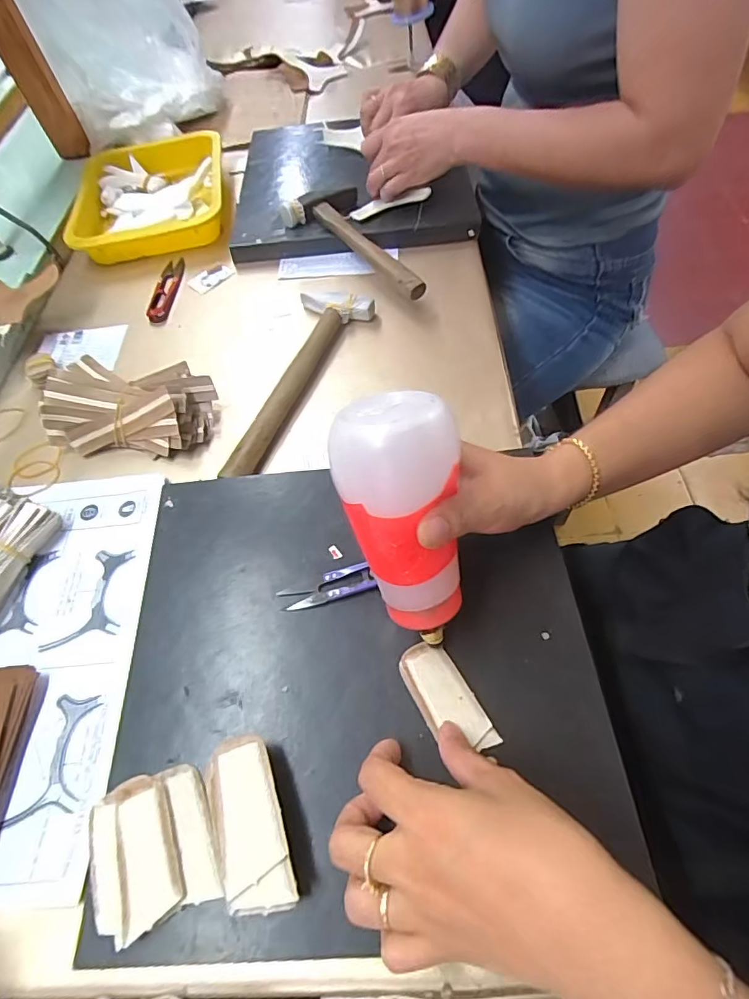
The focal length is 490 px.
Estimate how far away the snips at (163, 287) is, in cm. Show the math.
Edge pixels: (179, 258), (154, 325)
True span ≈ 8.6 cm
Apparent span = √((179 − 154)² + (325 − 258)²) = 72 px
Depth = focal length × true span / apparent span = 490 × 8.6 / 72 = 58.5 cm
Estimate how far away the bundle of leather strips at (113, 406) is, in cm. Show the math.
Edge pixels: (38, 402), (217, 402)
True span ≈ 16.7 cm
Apparent span = 217 − 38 = 179 px
Depth = focal length × true span / apparent span = 490 × 16.7 / 179 = 45.7 cm
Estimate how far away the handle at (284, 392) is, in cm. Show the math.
Edge pixels: (340, 313), (232, 478)
True span ≈ 18.9 cm
Apparent span = √((340 − 232)² + (478 − 313)²) = 197 px
Depth = focal length × true span / apparent span = 490 × 18.9 / 197 = 47.0 cm
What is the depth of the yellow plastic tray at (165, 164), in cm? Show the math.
Edge pixels: (63, 230), (224, 197)
True span ≈ 22.8 cm
Apparent span = √((224 − 63)² + (230 − 197)²) = 164 px
Depth = focal length × true span / apparent span = 490 × 22.8 / 164 = 68.1 cm
